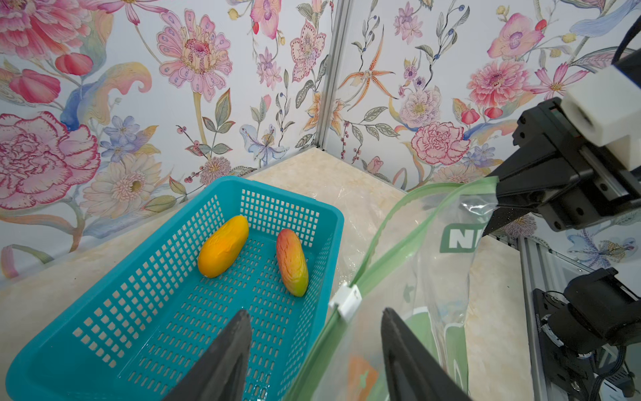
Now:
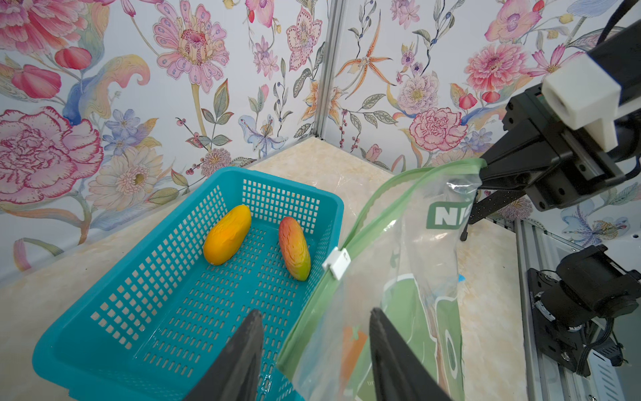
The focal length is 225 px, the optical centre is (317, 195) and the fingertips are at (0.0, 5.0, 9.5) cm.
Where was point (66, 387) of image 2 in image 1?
out of view
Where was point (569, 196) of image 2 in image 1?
[589, 217]
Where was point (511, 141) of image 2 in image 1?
[524, 157]
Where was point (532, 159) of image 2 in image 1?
[548, 176]
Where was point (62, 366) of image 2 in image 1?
[36, 389]
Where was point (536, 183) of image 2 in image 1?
[551, 202]
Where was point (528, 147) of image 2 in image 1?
[544, 164]
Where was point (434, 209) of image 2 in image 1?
[448, 231]
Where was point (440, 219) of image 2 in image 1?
[455, 242]
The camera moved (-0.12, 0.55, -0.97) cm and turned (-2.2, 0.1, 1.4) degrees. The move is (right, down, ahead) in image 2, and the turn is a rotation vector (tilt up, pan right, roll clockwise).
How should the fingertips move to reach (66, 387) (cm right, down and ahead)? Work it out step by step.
In image 1: out of view, so can't triangulate
Depth ≈ 19.0 cm
Right of the camera ≈ -21.2 cm
Down from the camera ≈ 15.3 cm
From the fingertips = (right, down, depth) - fingertips = (-21.2, 15.3, 19.0) - (0.0, 5.0, 9.5) = (-21.2, 10.3, 9.5) cm
Would the fingertips close on that exact spot? no
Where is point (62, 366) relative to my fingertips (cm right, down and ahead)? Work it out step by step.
In image 1: (36, 389)
Lens distortion: small
Without the rotation = (36, 389) rotated by (2.2, -0.1, -1.4) degrees = (49, 381)
Parallax in y = 381 - 366 = 15 px
Pixels from centre = 381 - 195 = 186 px
Depth = (focal length * move down - pixels from centre * move ahead) / parallax = (225 * 0.55 - 186 * (-0.97)) / 15 = (123.75 - (-180.42)) / 15 = 304.17 / 15 = 20.3 cm
Right of the camera ≈ -23.0 cm
Down from the camera ≈ 14.5 cm
From the fingertips = (right, down, depth) - fingertips = (-23.0, 14.5, 20.3) - (0.0, 5.0, 9.5) = (-23.0, 9.5, 10.8) cm
Would the fingertips close on that exact spot? no
